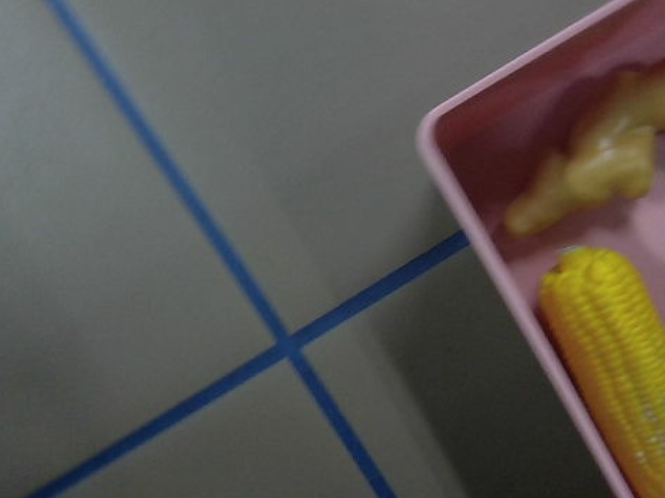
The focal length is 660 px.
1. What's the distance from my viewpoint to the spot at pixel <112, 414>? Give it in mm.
400 mm
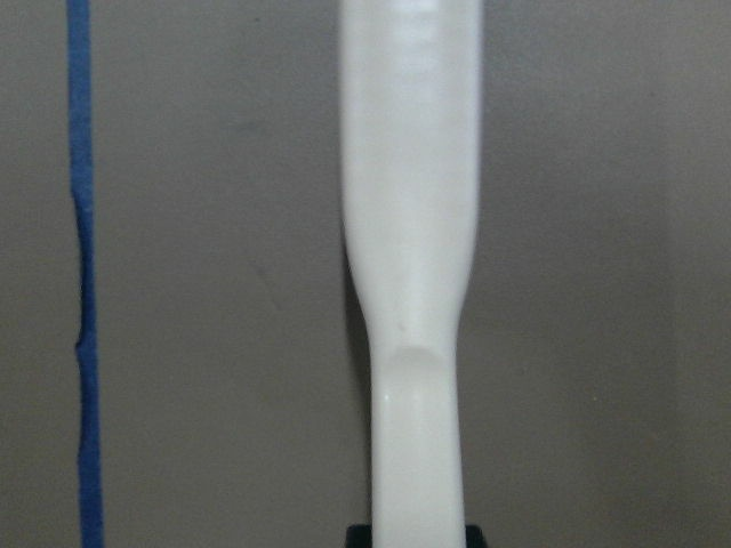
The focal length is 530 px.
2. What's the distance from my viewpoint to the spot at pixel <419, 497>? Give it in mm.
150 mm
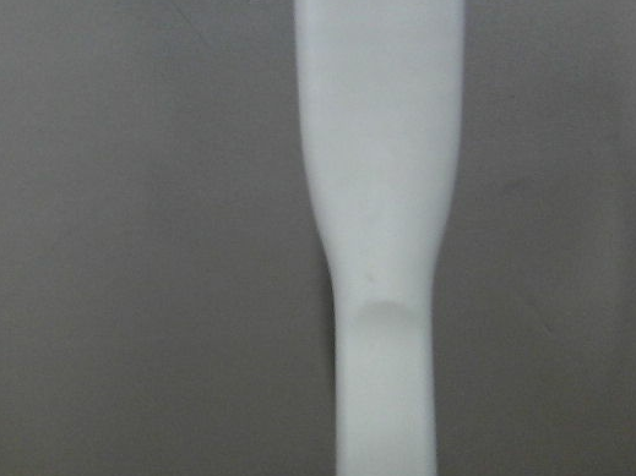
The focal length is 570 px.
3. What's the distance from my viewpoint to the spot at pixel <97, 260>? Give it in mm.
298 mm
